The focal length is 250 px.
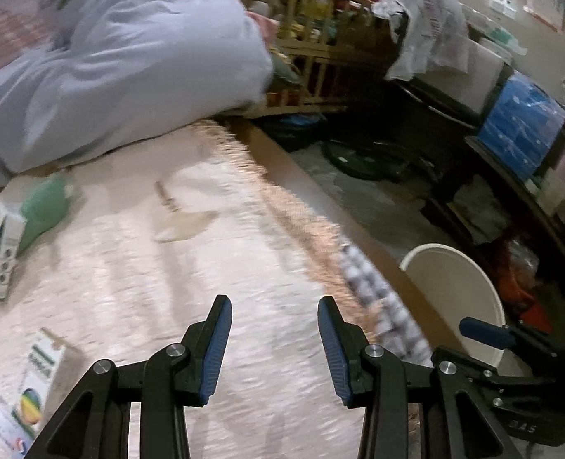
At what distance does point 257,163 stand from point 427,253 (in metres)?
0.333

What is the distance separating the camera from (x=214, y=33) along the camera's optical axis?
0.803ft

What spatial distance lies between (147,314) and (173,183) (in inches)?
6.14

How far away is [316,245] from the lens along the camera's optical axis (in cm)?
23.0

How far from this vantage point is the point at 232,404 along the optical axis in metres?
0.142

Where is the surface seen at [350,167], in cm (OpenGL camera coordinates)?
(31.3, 28.8, -112.8)

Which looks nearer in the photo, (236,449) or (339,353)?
(339,353)

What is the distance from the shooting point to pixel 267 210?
264mm

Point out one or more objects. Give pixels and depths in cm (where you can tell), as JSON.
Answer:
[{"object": "green packet", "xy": [44, 215]}, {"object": "bin", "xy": [455, 295], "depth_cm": 44.3}, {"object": "flat beige scrap", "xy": [185, 225], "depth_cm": 24.6}, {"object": "light blue duvet", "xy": [125, 64], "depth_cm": 20.3}, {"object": "blue box", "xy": [521, 130]}, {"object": "pale fluffy blanket", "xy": [154, 303], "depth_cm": 19.4}]

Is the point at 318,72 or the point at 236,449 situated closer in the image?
the point at 236,449

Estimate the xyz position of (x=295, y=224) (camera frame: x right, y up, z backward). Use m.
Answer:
(0.012, 0.005, -0.247)

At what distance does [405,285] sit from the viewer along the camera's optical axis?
24.3 centimetres

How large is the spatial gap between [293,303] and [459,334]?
47.2 centimetres

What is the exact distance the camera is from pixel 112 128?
24.4cm

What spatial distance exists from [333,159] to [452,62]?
0.758 metres

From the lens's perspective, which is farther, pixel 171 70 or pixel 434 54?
pixel 434 54

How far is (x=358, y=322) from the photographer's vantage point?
195 mm

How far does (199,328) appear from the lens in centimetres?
9.0
